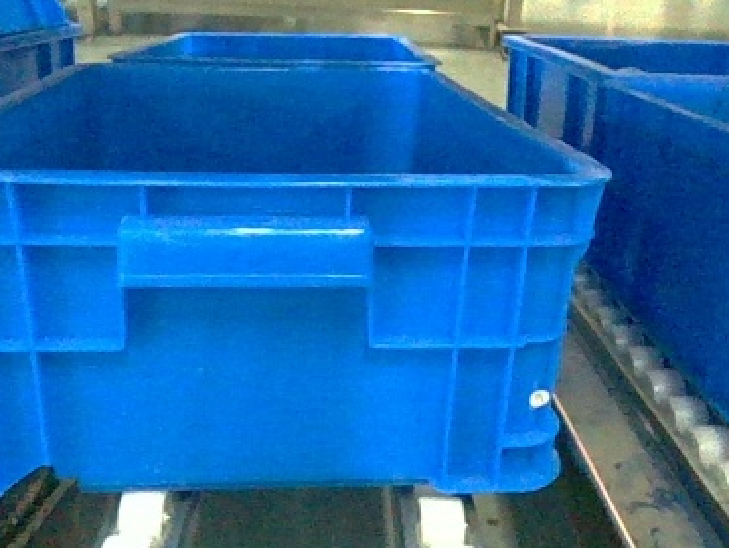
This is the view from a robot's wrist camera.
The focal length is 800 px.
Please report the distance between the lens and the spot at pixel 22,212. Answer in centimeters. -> 31.6
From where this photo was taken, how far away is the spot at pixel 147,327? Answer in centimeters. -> 34.3
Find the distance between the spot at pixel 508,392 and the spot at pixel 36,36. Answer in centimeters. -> 80.9
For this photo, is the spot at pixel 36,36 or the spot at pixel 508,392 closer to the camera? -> spot at pixel 508,392
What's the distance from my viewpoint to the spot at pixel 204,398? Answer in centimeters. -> 36.1
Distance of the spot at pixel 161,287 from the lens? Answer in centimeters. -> 33.5
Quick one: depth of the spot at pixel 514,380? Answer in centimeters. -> 37.6
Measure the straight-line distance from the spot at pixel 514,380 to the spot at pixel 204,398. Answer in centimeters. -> 14.5
